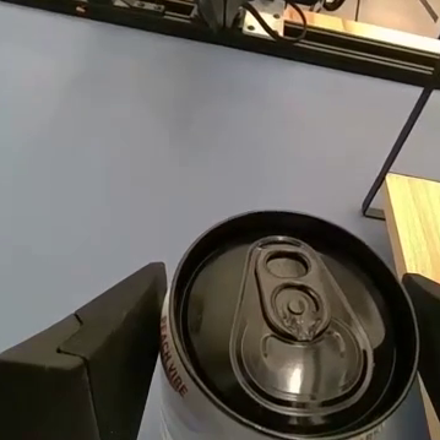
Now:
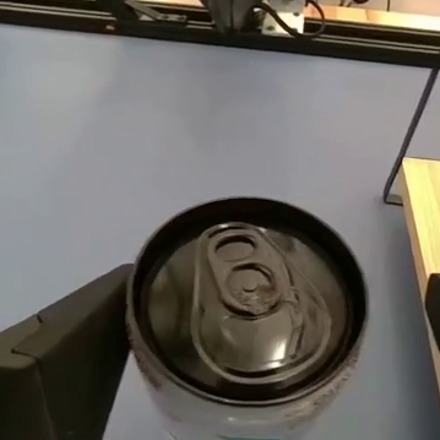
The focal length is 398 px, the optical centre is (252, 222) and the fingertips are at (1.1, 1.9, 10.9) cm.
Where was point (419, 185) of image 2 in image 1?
[402, 201]
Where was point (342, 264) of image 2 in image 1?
[389, 297]
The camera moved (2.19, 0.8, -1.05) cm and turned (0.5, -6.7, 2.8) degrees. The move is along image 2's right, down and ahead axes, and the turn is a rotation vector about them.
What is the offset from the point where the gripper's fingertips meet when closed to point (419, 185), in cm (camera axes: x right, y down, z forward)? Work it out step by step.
Match in image 1: (402, 201)
Lens distortion: small
With the camera's turn undone = (402, 201) rotated by (-0.5, 6.7, -2.8) degrees = (457, 195)
Parallax in x = 457 - 419 = 38 px
Pixels from centre = 457 - 252 = 205 px
Depth = (focal length * move right - pixels from centre * move ahead) / parallax = (398 * 2.19 - 205 * (-1.05)) / 38 = (871.62 - (-215.25)) / 38 = 1086.87 / 38 = 28.6 cm
Right of the camera: about 12.2 cm
Down from the camera: about -2.7 cm
Offset = (right, down, depth) - fingertips = (12.2, -2.7, 28.6) - (1.1, 1.9, 10.9) = (11.1, -4.6, 17.7) cm
Is that point where the fingertips would close? no
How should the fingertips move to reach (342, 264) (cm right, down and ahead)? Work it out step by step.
Match in image 1: (389, 297)
Lens distortion: small
With the camera's turn undone = (389, 297) rotated by (-0.5, 6.7, -2.8) degrees = (448, 296)
Parallax in x = 448 - 342 = 106 px
Pixels from centre = 448 - 252 = 196 px
Depth = (focal length * move right - pixels from centre * move ahead) / parallax = (398 * 2.19 - 196 * (-1.05)) / 106 = (871.62 - (-205.8)) / 106 = 1077.42 / 106 = 10.2 cm
Right of the camera = (x - centre x) * depth / focal length = (342 - 252) * 10.2 / 398 = 2.3 cm
Down from the camera = (y - centre y) * depth / focal length = (264 - 222) * 10.2 / 398 = 1.1 cm
Offset = (right, down, depth) - fingertips = (2.3, 1.1, 10.2) - (1.1, 1.9, 10.9) = (1.2, -0.8, -0.7) cm
Is that point where the fingertips would close? yes
